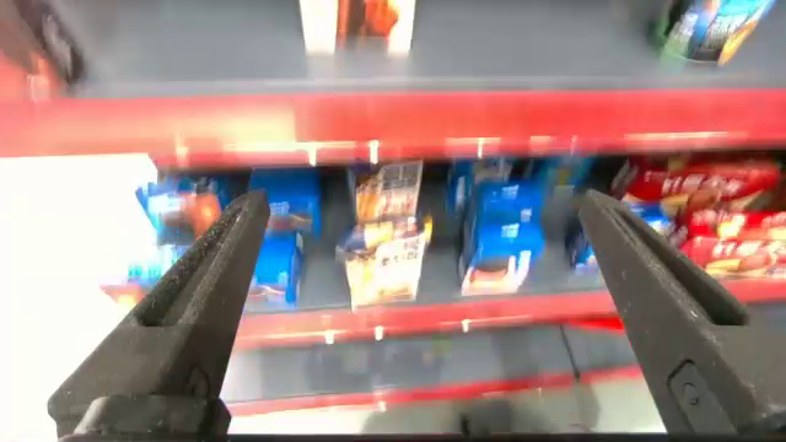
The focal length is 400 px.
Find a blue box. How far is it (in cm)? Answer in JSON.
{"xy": [274, 290], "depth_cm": 58.3}
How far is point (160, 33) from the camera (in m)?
0.311
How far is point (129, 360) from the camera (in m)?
0.070
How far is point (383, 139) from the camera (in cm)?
30.2
